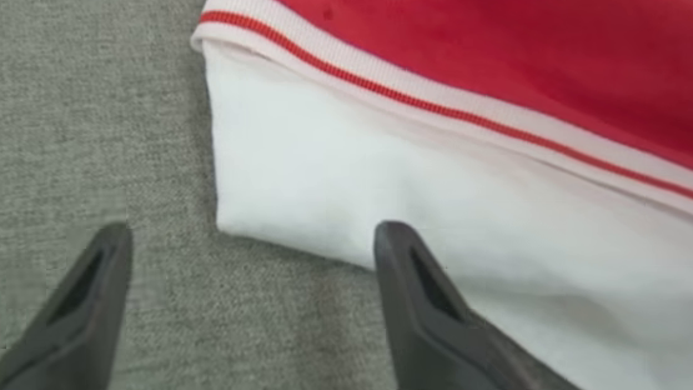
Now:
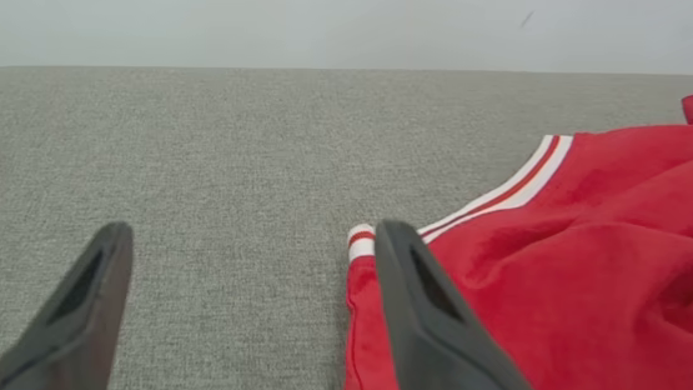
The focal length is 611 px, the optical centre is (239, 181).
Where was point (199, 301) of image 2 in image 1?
out of view
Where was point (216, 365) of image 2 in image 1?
out of view
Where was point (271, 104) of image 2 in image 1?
out of view
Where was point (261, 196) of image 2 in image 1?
out of view
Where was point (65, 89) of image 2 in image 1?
out of view
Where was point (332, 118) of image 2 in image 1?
out of view
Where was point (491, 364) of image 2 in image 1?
on the gripper
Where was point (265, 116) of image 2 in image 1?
out of view
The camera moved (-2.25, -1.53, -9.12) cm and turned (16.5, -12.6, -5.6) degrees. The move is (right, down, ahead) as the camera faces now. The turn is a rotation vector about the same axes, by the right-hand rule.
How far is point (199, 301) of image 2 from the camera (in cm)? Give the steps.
Match in image 1: out of view, so can't triangulate
Depth by eye ~ 22.7 cm
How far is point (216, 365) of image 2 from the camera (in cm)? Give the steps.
Match in image 1: out of view, so can't triangulate
Depth by eye ~ 20.5 cm
